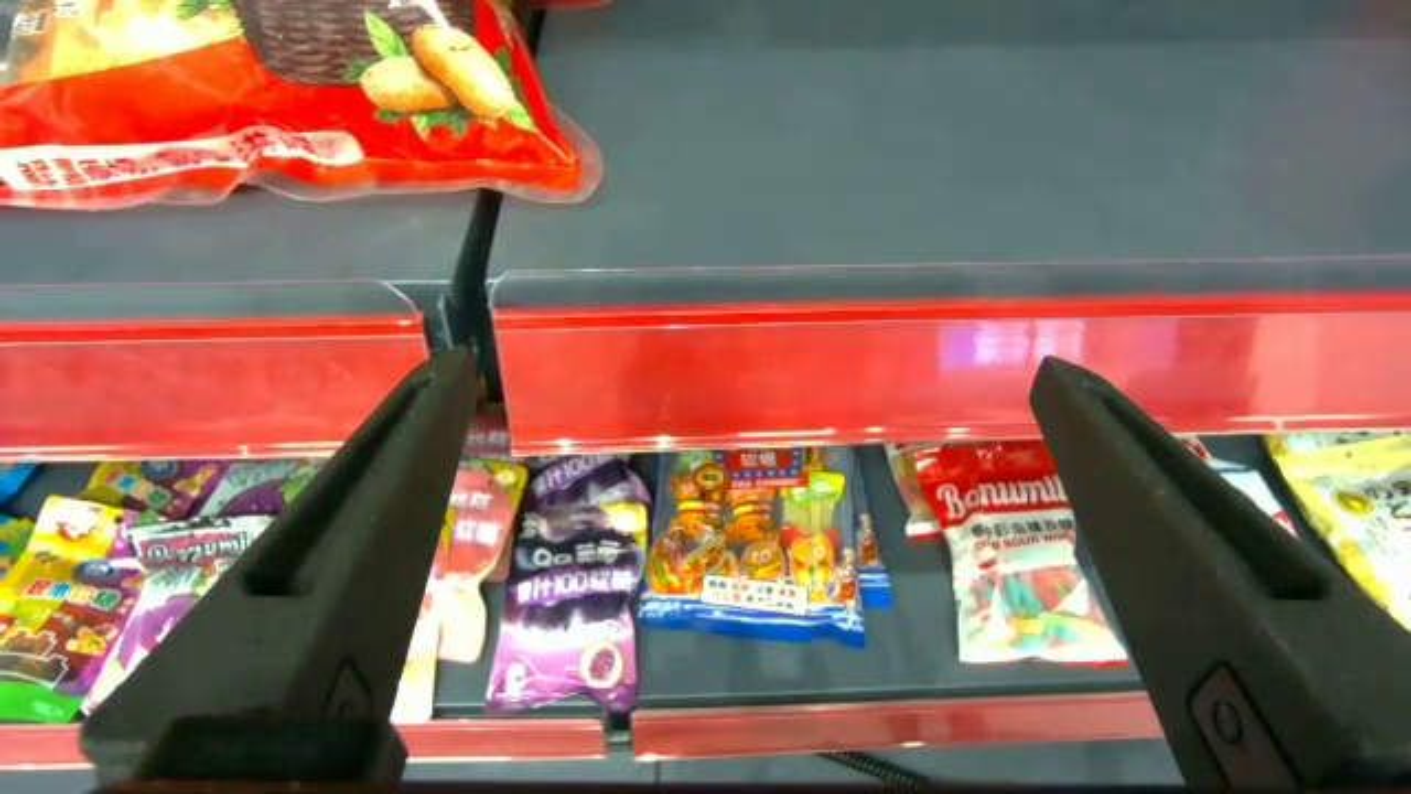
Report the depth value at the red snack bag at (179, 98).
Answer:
19.1 centimetres
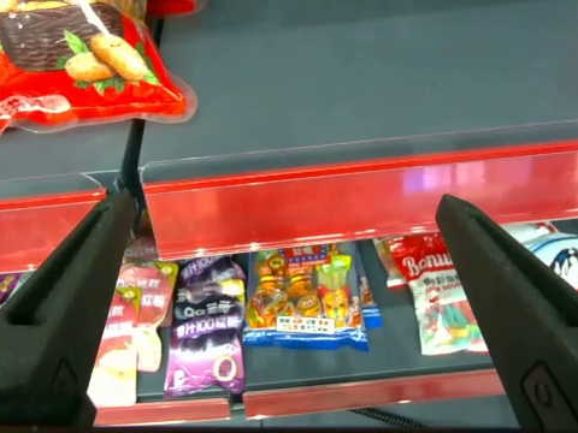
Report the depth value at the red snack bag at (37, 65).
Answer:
19.3 centimetres
